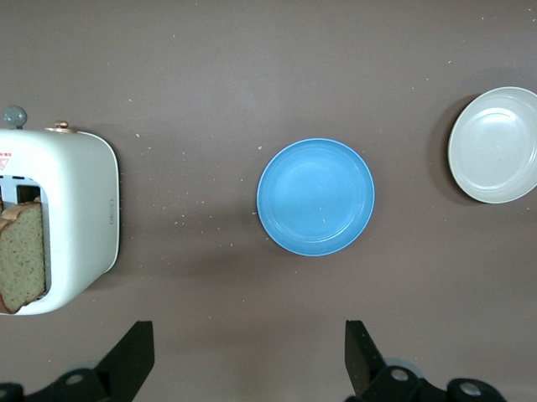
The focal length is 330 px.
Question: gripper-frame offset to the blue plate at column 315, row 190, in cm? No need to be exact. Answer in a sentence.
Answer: Measured from the fingertips in gripper coordinates, the blue plate at column 315, row 190 lies 9 cm right, 5 cm up and 40 cm forward.

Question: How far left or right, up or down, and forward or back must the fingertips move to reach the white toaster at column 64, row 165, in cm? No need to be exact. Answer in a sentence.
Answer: The arm brings its fingertips to the white toaster at column 64, row 165 by translating the gripper 23 cm left, 9 cm up and 21 cm forward.

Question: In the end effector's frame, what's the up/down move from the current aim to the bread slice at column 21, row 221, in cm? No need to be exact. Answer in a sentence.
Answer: The TCP, moving up or down in the tool frame to center on the bread slice at column 21, row 221, needs to go 3 cm up.

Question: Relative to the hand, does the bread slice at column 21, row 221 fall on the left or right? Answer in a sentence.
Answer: For alignment with the bread slice at column 21, row 221, the direction of travel is left.

